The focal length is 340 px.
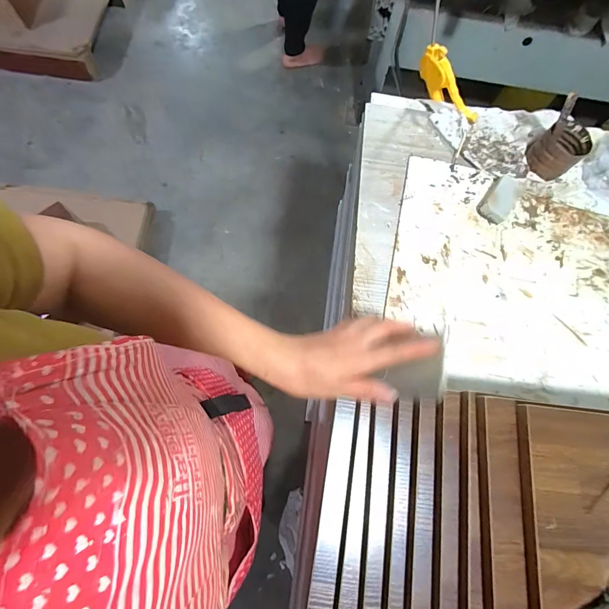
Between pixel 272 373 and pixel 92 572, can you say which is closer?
pixel 92 572

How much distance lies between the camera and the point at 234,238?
1.479 metres

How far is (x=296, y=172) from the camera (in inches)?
62.84

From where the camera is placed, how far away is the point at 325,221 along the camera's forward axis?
1510 millimetres

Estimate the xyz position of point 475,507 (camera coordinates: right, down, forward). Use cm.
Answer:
(14.9, 17.7, 29.5)

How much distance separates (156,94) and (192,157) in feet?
1.421

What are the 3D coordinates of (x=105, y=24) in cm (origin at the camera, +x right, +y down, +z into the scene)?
(-111.7, -157.5, 190.3)

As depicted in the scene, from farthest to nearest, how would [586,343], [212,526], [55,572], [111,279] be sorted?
[586,343] → [111,279] → [212,526] → [55,572]

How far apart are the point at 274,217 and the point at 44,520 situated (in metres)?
1.480

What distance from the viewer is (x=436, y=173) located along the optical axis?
1.672 ft

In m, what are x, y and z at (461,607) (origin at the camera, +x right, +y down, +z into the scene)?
(0.130, 0.252, 0.281)

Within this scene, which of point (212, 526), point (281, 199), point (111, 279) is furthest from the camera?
point (281, 199)

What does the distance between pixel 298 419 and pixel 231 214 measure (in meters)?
0.918

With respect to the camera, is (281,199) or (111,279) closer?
(111,279)

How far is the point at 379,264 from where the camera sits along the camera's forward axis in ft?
1.528

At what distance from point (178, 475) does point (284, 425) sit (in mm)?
1079

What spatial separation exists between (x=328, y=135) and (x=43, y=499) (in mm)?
1756

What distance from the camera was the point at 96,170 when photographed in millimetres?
1567

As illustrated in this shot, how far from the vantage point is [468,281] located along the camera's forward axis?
1.517 feet

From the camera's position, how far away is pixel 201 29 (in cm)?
186.5

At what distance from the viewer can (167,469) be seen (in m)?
0.179

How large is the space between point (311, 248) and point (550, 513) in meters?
1.294

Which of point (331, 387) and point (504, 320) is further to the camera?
point (504, 320)
